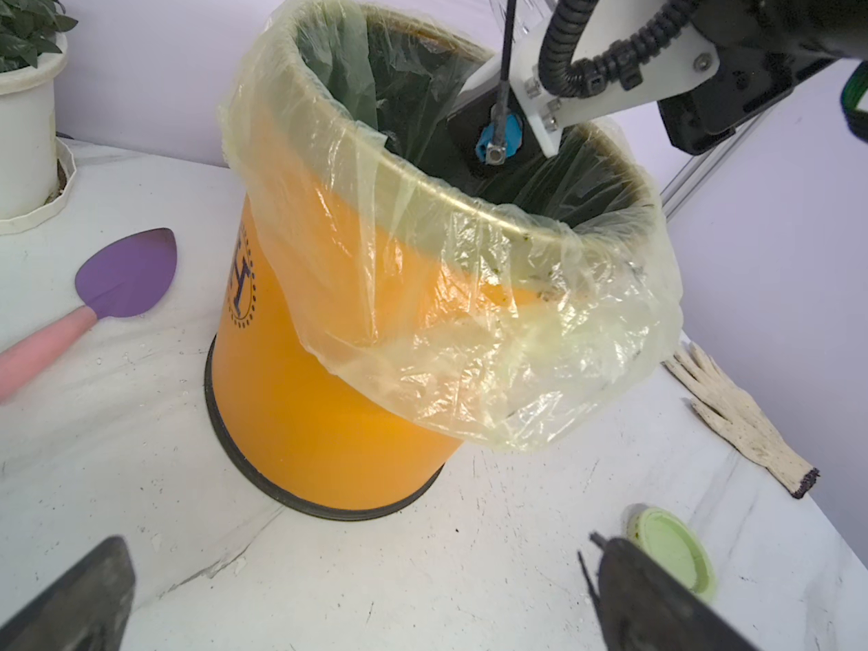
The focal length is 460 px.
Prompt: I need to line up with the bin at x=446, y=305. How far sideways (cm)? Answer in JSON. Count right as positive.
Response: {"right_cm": 2.9}

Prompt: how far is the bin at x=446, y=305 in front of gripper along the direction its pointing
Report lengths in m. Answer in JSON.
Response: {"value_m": 0.101}

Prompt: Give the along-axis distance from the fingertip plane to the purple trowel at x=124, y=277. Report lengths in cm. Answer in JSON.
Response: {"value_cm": 31.6}

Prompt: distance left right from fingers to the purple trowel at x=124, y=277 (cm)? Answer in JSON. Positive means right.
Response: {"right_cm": -22.1}

